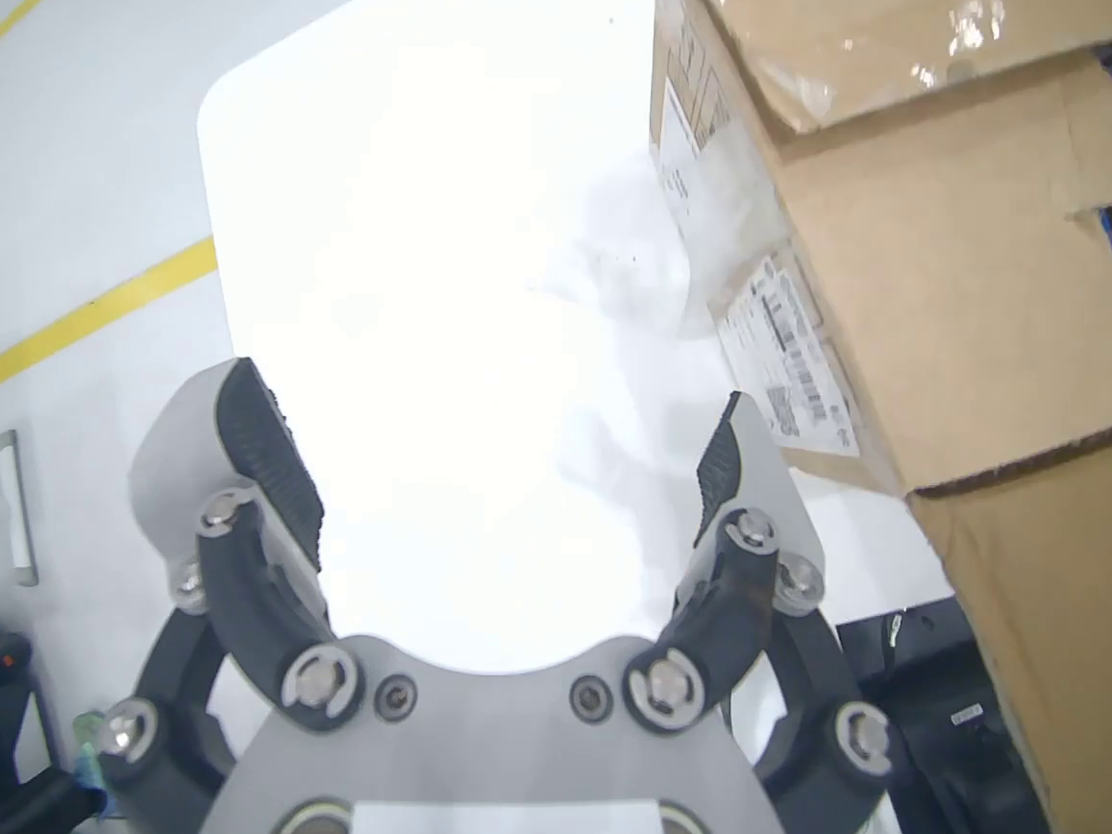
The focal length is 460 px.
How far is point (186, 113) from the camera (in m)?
1.26
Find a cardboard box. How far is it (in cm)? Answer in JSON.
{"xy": [893, 132], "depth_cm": 14.7}
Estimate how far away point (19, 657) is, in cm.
120.4
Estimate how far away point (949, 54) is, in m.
0.14
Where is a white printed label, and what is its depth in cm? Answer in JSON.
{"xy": [769, 339], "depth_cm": 21.7}
